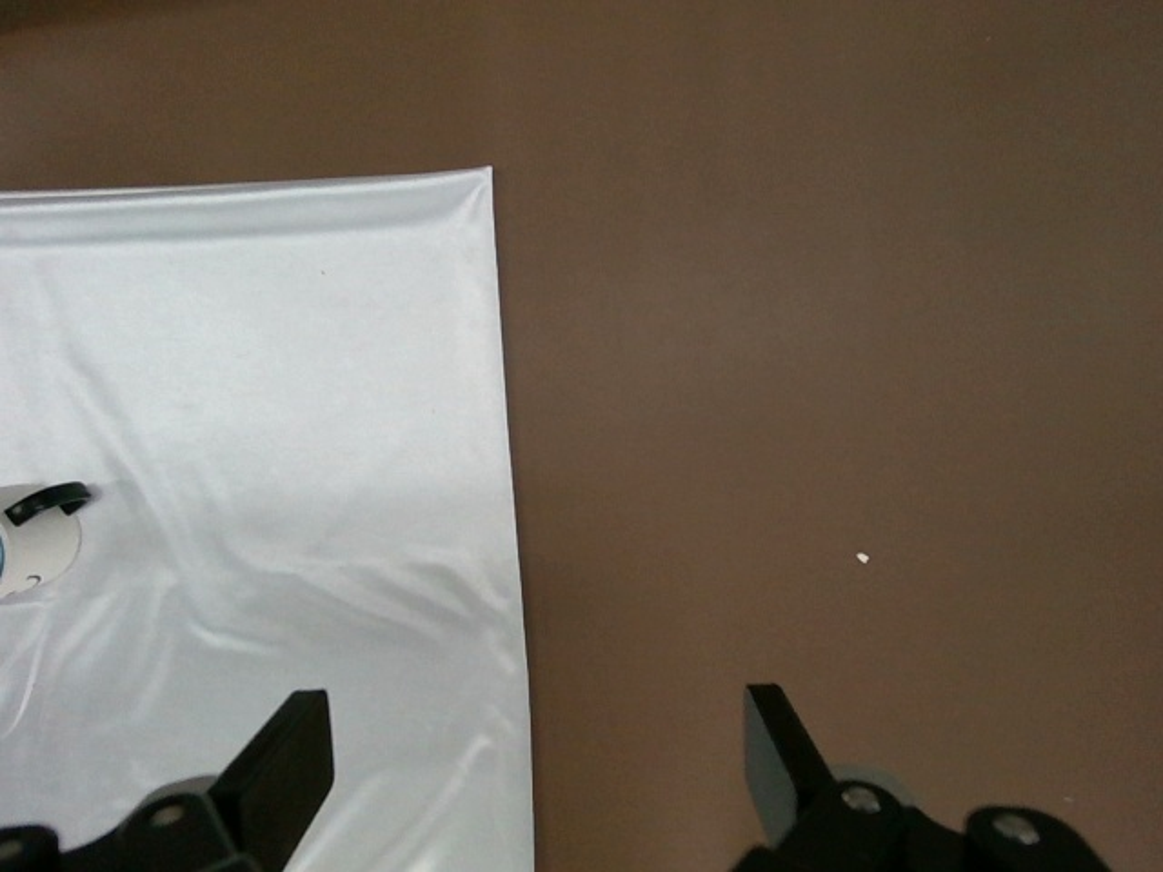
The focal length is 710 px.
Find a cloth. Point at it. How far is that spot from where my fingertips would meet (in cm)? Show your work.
Where the fingertips would meet: at (539, 694), depth ≈ 16.4 cm
Cloth: at (260, 364), depth ≈ 59.6 cm
Ahead = object depth - fingertip depth = 59.6 - 16.4 = 43.2 cm
Right of the fingertips ≈ -26.6 cm
Down from the fingertips ≈ -12.3 cm
Distance = √(ahead² + right² + down²) = √(43.2² + (-26.6)² + (-12.3)²) = 52.2 cm
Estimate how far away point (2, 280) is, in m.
0.587
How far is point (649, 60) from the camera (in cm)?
58.5
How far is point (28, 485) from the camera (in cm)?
59.1
